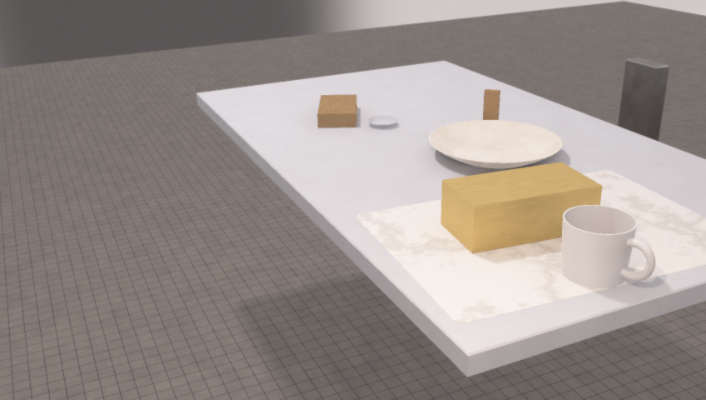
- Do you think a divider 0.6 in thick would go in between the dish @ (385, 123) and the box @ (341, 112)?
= yes
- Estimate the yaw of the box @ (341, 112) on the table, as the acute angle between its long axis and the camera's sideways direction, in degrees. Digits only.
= 89
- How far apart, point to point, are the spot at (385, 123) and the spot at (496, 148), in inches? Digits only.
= 9.8
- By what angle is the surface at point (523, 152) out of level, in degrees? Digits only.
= 0
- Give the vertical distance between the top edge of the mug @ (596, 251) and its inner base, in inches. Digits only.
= 2.7
